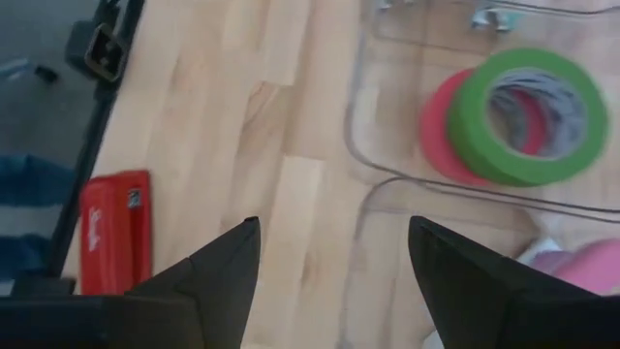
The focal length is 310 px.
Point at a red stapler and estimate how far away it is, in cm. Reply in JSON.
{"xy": [114, 200], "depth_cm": 27.3}
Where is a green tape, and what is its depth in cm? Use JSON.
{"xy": [509, 168], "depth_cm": 25.2}
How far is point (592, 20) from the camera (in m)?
0.36
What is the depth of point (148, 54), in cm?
35.8
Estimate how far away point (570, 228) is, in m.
0.32
